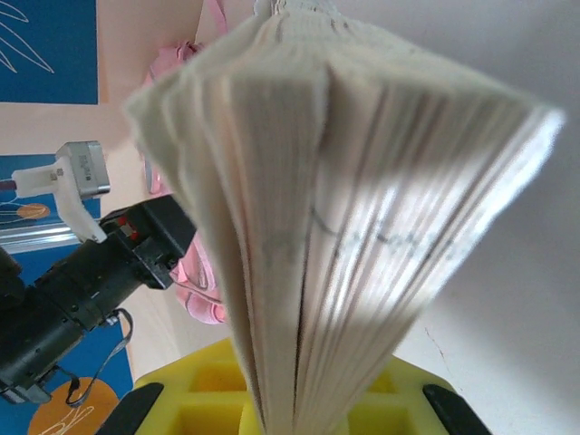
Can you tell how far the book at x=362, y=208 is from the camera? 0.051 metres
How far is the spot at pixel x=24, y=126 from where the picture was taken? 0.596 metres
which of the spot at pixel x=455, y=54 and the spot at pixel x=68, y=349 does the camera see from farther away the spot at pixel x=68, y=349
closest to cam between the spot at pixel x=178, y=336 and the spot at pixel x=535, y=32? the spot at pixel x=535, y=32
Give me the range from the camera to the spot at pixel x=199, y=30. 0.533 metres
